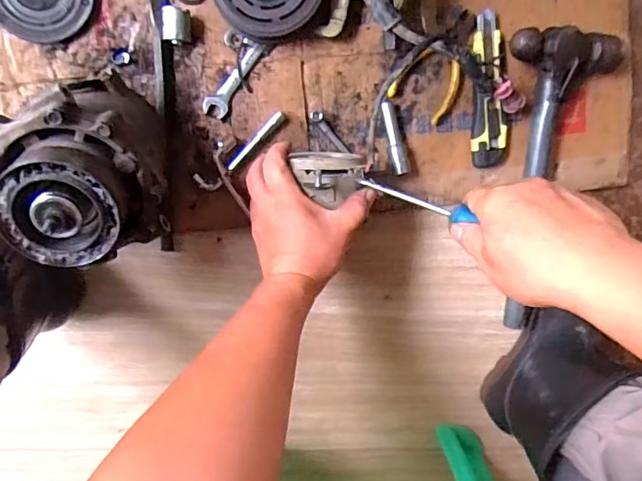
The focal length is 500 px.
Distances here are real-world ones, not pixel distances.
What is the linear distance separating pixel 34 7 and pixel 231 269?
340mm

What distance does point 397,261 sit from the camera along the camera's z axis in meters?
0.594

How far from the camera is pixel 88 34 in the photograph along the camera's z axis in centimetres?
54.0

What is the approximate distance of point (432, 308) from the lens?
0.606 metres

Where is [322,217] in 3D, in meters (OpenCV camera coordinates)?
(0.002, -0.020, 0.450)

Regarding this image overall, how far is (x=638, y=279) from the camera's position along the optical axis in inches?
10.29

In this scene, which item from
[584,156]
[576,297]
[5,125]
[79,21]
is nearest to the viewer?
[576,297]

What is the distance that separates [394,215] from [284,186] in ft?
0.579

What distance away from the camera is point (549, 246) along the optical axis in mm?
292

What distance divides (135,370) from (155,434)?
1.058 feet

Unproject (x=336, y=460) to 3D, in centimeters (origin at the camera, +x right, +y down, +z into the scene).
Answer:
(1.9, 27.2, 62.6)

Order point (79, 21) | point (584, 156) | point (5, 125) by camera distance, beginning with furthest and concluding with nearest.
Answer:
point (584, 156)
point (79, 21)
point (5, 125)

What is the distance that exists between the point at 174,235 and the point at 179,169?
74 millimetres

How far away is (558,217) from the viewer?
308 mm

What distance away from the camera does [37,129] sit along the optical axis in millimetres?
386

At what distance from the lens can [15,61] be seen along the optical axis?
21.17 inches

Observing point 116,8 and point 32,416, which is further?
point 32,416

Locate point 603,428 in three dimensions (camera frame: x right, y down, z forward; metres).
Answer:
(0.252, 0.168, 0.450)

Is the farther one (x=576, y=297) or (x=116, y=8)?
(x=116, y=8)

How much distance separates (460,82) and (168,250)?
372mm

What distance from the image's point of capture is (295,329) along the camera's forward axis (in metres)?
0.395

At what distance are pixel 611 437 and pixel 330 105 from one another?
413mm
